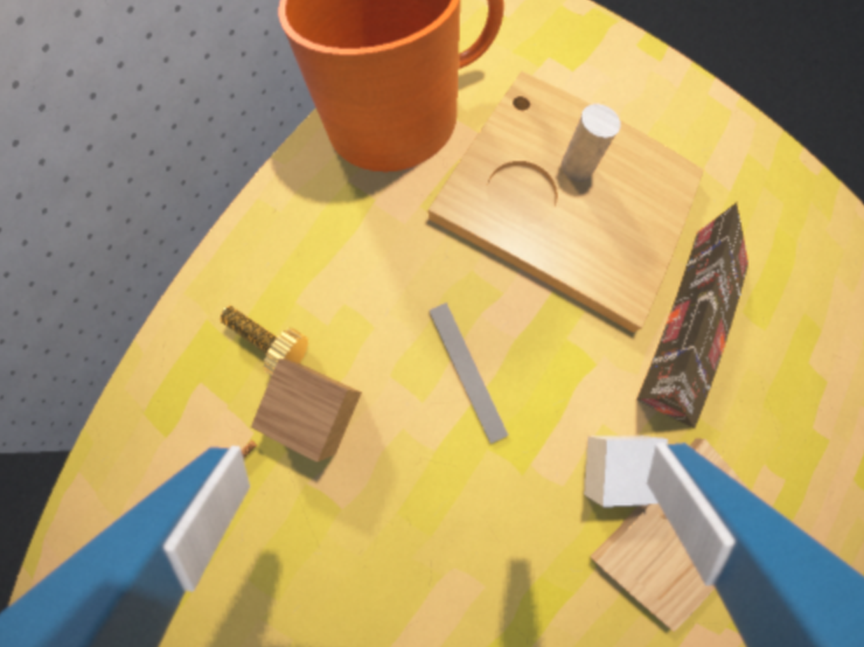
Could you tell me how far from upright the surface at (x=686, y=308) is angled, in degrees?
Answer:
0 degrees
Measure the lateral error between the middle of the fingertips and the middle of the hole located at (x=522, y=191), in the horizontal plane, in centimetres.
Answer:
14.3 cm
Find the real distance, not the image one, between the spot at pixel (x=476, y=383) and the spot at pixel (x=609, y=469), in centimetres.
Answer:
8.4 cm
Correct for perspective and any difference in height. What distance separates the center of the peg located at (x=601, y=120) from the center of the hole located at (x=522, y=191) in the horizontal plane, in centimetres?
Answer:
3.9 cm
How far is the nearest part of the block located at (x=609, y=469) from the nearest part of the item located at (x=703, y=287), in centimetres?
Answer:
1.7 cm
